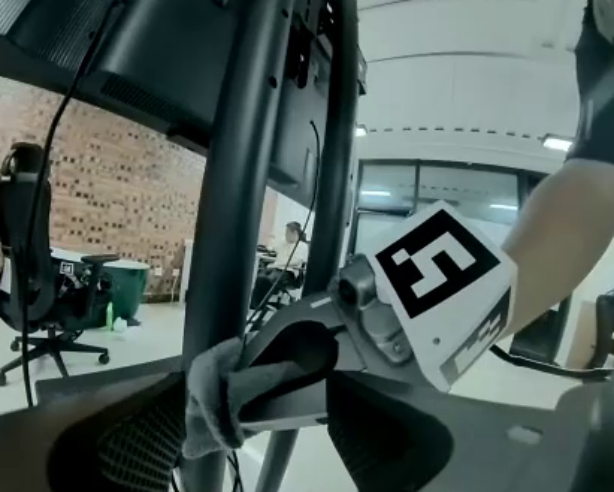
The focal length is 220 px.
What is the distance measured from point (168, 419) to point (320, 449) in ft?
4.132

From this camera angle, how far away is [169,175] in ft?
7.568

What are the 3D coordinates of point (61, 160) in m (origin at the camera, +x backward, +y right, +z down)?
(-1.271, -2.178, -0.878)

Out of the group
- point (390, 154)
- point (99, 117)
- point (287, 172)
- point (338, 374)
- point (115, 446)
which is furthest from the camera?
point (390, 154)

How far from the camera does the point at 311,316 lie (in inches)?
6.37

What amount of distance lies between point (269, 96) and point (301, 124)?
0.799 ft

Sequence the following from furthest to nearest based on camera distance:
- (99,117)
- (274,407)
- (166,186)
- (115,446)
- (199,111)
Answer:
(166,186) → (99,117) → (199,111) → (274,407) → (115,446)

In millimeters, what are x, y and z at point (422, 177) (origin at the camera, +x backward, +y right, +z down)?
(-3636, 1913, -1134)

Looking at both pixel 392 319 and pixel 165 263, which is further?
pixel 165 263

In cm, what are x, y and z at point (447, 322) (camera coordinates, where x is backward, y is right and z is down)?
(-9.4, 6.4, 3.2)

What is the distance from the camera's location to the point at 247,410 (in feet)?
0.380

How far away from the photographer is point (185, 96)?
197 millimetres

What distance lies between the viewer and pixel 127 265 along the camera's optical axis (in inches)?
61.47

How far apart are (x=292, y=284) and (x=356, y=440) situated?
2.835m

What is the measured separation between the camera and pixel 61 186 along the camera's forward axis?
4.276ft

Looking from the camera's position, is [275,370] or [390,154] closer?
[275,370]

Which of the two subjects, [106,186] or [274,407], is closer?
[274,407]

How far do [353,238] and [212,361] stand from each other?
392.6cm

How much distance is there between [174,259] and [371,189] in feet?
10.937

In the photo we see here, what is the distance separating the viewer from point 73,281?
2.422 feet

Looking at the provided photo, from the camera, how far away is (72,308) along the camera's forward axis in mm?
705

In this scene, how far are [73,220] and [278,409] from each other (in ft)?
8.330

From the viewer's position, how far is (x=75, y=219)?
1.438 meters
